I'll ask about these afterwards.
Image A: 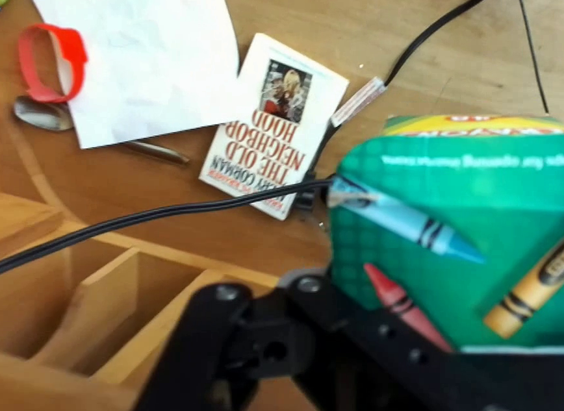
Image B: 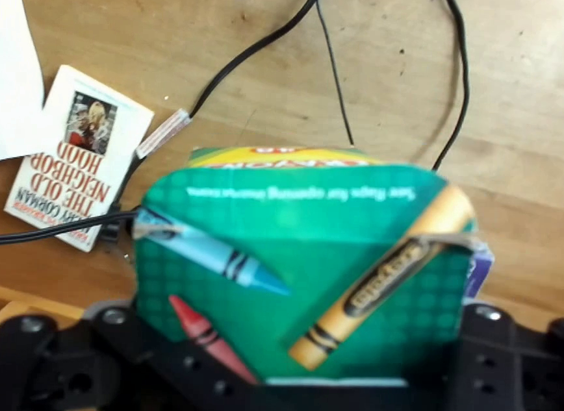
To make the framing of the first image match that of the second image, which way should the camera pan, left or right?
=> right
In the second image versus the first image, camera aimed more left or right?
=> right
